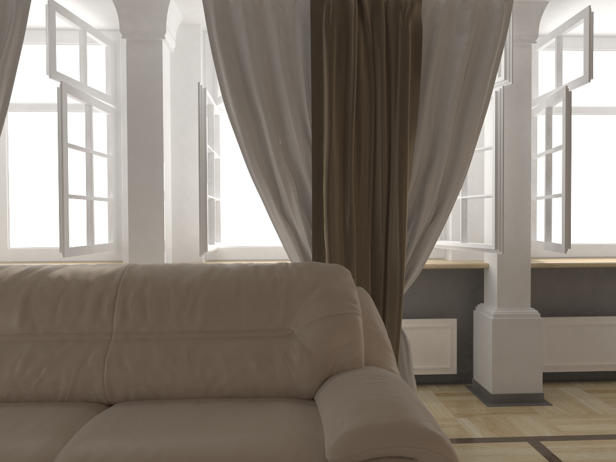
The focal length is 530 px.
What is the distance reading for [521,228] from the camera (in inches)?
123

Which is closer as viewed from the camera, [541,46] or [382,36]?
[382,36]

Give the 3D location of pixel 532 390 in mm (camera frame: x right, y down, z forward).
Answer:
(1297, 921, 3087)

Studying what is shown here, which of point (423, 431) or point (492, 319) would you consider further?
point (492, 319)

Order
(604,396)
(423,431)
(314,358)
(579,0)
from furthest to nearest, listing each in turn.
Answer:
(604,396) > (579,0) > (314,358) > (423,431)

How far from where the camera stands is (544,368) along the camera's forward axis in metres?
3.40

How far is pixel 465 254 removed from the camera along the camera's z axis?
347 centimetres

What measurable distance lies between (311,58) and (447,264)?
1.46 m

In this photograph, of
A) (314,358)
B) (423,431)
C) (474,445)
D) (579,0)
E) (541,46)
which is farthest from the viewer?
(541,46)

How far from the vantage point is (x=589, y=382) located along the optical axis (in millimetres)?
3483

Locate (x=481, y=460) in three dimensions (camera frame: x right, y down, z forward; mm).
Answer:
(769, 1017, 2364)

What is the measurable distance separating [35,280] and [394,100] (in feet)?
5.85

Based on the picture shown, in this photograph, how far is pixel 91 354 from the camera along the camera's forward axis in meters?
1.83

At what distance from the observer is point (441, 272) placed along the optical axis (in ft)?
11.4

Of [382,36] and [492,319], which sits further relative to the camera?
[492,319]

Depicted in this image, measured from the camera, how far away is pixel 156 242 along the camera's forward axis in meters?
3.01

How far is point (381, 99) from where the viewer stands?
262 centimetres

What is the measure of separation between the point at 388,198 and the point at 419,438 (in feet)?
4.92

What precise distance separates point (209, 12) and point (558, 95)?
1.97 m

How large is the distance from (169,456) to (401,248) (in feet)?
5.09

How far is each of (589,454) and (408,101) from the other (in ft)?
6.00

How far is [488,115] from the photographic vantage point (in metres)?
3.23

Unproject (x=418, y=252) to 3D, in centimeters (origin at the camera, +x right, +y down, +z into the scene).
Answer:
(57, 11, 272)
